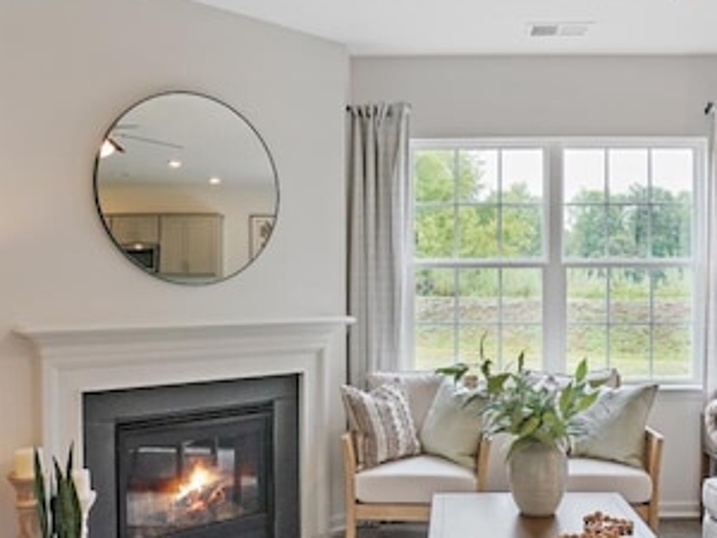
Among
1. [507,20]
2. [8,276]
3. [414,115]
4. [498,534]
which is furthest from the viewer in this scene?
[414,115]

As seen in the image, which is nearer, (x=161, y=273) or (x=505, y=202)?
(x=161, y=273)

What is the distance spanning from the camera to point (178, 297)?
3641mm

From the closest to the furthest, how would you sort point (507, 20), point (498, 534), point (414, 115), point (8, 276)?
point (498, 534) → point (8, 276) → point (507, 20) → point (414, 115)

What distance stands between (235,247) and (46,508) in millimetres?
1463

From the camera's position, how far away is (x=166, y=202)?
3.59 m

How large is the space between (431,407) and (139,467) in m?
1.49

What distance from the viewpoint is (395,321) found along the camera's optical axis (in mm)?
4302

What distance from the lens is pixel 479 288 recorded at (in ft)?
14.7

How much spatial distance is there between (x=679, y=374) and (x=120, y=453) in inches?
125

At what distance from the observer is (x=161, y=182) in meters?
3.57

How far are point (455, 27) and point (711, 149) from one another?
5.62 ft

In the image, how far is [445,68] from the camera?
445cm

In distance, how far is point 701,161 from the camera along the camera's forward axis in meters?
4.31

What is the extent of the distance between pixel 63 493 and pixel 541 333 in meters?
2.75

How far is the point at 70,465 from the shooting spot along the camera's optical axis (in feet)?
10.3

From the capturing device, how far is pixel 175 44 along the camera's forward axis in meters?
3.66

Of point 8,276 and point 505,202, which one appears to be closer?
point 8,276

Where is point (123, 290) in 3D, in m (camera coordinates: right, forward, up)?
(-1.05, 3.47, -0.11)

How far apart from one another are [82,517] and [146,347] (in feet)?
2.63

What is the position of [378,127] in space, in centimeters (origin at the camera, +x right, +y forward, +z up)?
(14, 434, 82)

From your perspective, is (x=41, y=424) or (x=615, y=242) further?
(x=615, y=242)

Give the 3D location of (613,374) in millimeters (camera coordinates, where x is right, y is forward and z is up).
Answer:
(1396, 3861, -576)
